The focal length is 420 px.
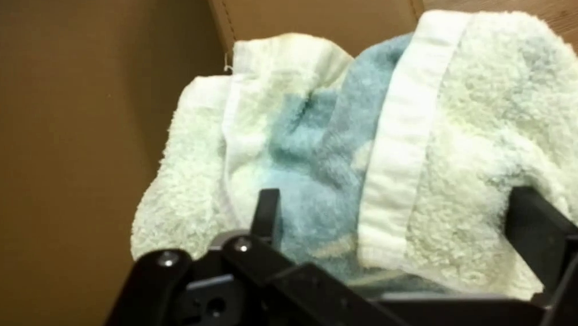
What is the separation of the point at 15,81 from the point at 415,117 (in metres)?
0.52

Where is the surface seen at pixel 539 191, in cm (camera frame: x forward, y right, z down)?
(14.1, 8.7, 1.0)

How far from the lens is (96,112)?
0.49 m

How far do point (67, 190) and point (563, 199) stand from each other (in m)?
0.52

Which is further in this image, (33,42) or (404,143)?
(33,42)

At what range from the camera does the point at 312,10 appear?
0.21m

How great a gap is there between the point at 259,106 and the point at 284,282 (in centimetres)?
10.6

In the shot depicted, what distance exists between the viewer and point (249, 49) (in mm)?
191

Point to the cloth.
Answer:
(322,147)

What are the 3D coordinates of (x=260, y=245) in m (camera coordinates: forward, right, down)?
(0.117, -0.008, 0.023)

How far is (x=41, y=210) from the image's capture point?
0.53m

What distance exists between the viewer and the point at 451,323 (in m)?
0.09

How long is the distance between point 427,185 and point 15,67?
530 millimetres

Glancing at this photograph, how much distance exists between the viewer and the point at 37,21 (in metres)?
0.50

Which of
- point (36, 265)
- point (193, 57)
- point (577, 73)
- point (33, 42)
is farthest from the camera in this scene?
point (36, 265)

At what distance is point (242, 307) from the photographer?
0.386 feet

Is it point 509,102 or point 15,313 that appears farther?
point 15,313

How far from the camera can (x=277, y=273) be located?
0.323ft
